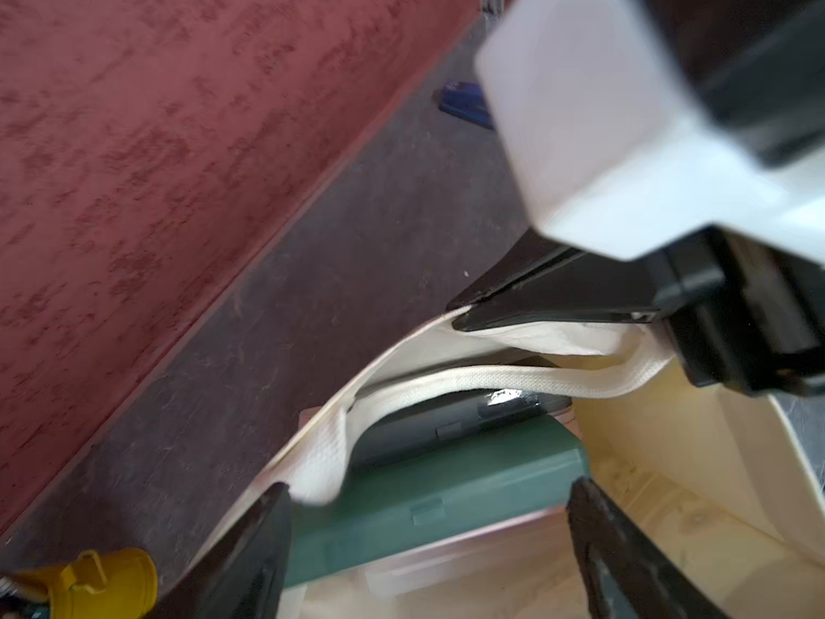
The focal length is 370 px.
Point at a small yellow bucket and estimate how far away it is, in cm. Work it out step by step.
Position in the image: (104, 586)
Edges: (42, 583), (157, 583)
Span in the image = 157 - 42 = 115 px
Actual span: about 11.1 cm
Depth = focal length * actual span / span in the image = 370 * 11.1 / 115 = 35.7 cm
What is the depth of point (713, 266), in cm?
9.3
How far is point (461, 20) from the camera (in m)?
0.714
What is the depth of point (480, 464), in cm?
22.3
